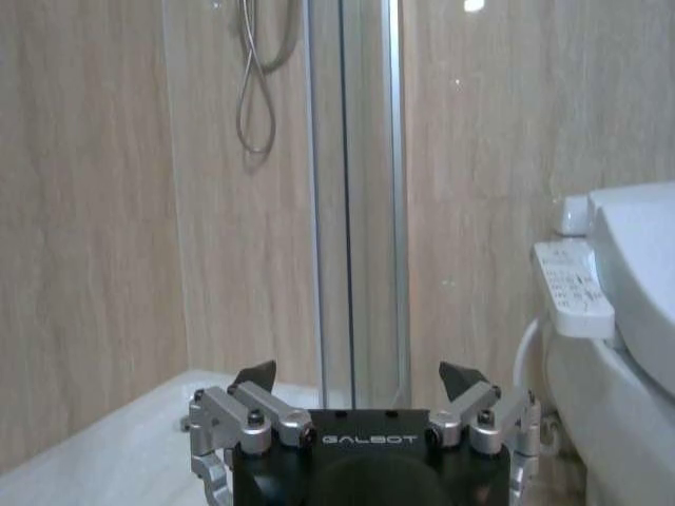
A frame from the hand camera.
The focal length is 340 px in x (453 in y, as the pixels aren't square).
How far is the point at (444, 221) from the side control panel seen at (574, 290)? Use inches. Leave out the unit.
16.9

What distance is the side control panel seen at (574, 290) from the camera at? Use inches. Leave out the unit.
19.1

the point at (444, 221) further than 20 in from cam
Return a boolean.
True

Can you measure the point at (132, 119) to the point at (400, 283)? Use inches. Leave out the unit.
36.0

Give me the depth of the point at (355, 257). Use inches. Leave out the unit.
25.0

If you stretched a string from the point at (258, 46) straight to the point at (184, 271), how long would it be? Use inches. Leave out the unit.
24.5

